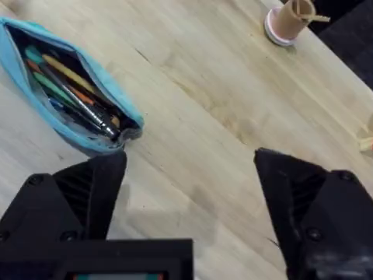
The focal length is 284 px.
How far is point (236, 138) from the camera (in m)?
0.510
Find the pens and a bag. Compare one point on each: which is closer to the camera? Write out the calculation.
Pens: at (74, 92), depth ≈ 39.8 cm
Bag: at (10, 39), depth ≈ 33.5 cm
Compare the depths: 33.5 < 39.8
Answer: bag
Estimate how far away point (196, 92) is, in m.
0.503
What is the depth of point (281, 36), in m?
0.562
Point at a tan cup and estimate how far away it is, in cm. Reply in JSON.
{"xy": [290, 18], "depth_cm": 52.1}
